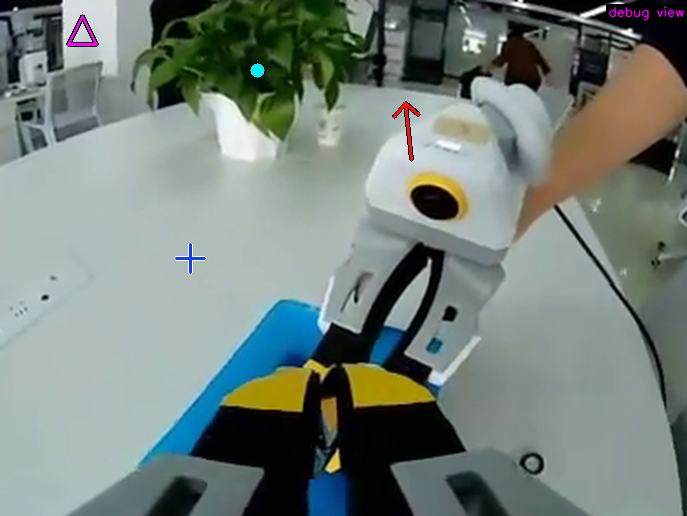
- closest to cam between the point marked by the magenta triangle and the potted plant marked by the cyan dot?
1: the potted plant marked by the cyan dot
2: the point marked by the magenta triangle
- 1
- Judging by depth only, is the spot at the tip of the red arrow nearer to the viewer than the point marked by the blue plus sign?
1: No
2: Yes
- 1
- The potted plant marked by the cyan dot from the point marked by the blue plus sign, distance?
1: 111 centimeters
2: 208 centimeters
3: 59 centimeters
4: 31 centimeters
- 4
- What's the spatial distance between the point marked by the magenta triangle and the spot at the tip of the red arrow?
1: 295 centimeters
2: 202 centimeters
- 1
